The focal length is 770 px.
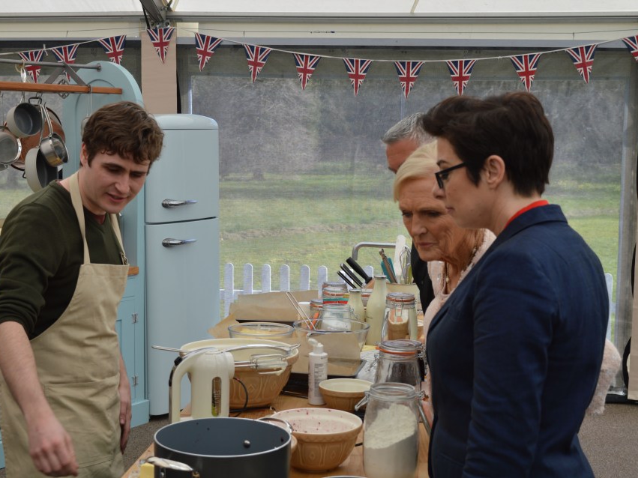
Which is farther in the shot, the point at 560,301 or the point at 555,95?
the point at 555,95

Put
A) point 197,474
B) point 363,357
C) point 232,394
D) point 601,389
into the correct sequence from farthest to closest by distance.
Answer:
point 363,357 > point 232,394 > point 601,389 > point 197,474

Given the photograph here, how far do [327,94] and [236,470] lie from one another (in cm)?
466

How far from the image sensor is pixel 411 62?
5159 millimetres

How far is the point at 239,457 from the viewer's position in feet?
3.58

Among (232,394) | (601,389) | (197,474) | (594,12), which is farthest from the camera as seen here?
(594,12)

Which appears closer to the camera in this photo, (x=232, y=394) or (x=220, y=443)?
(x=220, y=443)

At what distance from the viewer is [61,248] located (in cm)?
187

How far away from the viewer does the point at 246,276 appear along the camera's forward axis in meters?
5.70

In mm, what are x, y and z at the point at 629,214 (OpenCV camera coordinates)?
(2161, -170, 5391)

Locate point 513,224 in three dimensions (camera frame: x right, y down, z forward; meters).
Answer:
(0.30, -0.02, 1.21)

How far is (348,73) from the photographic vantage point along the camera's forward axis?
17.2 feet

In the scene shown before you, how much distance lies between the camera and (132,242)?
454 cm

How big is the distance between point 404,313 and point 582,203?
3.55 metres

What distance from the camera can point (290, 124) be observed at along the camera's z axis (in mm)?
5591

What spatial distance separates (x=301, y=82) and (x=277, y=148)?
1.67 feet

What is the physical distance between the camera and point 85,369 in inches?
78.4

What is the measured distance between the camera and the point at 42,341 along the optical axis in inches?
74.9

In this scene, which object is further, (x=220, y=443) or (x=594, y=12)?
(x=594, y=12)

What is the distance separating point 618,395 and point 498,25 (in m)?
2.66

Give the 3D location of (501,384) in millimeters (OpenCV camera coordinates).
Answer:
(261, 208, 1100)

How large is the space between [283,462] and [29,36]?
501 centimetres

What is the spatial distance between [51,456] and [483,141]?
1089mm
